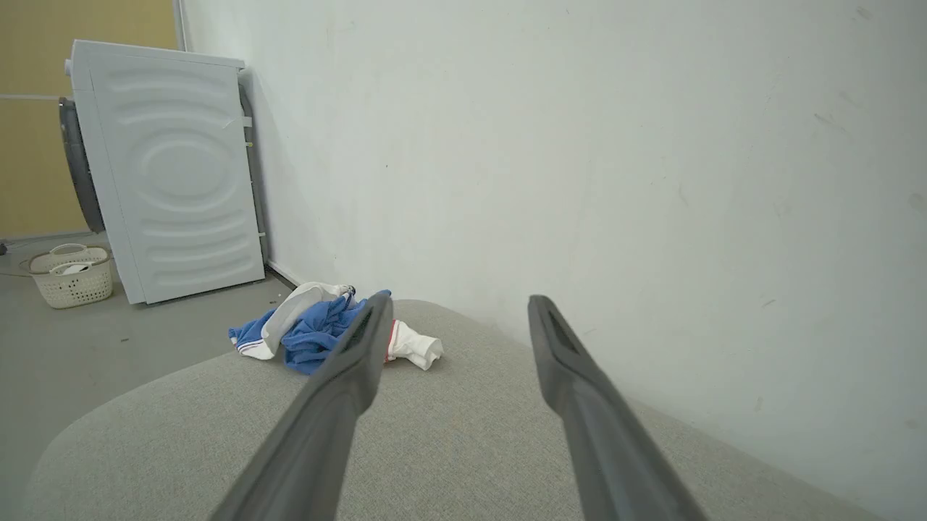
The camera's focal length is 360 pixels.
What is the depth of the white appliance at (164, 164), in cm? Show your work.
True span ≈ 89.1 cm
Edge pixels: (153, 48), (177, 296)
Span in the image = √((177 - 153)² + (296 - 48)²) = 249 px
Depth = focal length × true span / span in the image = 360 × 89.1 / 249 = 128.8 cm
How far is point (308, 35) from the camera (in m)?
1.016
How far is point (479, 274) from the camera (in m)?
0.736
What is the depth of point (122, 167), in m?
1.173
